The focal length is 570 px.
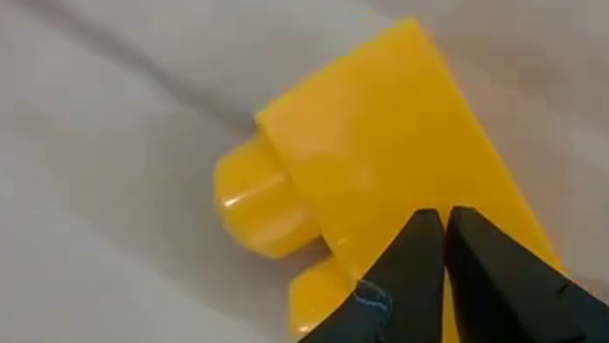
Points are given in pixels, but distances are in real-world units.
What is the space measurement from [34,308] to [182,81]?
3.06 inches

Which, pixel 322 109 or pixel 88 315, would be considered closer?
pixel 322 109

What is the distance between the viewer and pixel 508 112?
128 millimetres

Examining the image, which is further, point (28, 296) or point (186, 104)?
point (28, 296)

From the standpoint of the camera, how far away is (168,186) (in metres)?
0.159

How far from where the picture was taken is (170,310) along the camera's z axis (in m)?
0.161

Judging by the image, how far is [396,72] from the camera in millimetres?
117

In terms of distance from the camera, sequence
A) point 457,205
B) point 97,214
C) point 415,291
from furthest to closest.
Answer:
point 97,214 > point 457,205 > point 415,291

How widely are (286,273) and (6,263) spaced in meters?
0.083

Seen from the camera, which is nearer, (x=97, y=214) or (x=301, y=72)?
(x=301, y=72)

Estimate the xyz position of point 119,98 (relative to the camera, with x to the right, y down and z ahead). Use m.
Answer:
(-0.048, -0.020, 0.161)

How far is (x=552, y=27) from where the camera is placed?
12.3cm

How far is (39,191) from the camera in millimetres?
172

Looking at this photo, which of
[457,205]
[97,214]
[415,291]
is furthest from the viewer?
[97,214]

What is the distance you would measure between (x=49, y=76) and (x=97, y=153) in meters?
0.025

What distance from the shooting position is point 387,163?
118 millimetres

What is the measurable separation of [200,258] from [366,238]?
0.056 meters

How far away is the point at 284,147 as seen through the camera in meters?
0.123

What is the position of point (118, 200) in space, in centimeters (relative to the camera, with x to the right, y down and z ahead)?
(-4.9, 0.7, 16.4)

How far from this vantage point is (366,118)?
0.389 ft

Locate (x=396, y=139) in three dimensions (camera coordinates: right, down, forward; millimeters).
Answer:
(19, -7, 117)

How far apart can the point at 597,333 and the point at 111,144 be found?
136 millimetres

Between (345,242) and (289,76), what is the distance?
4.8 cm
